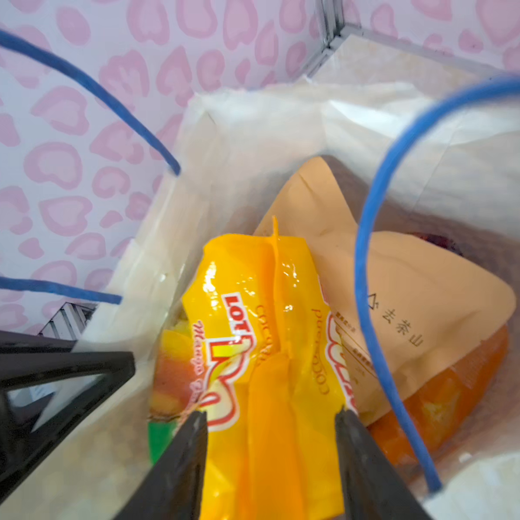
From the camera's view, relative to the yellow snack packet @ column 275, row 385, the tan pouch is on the right.
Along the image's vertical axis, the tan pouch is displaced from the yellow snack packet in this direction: up.
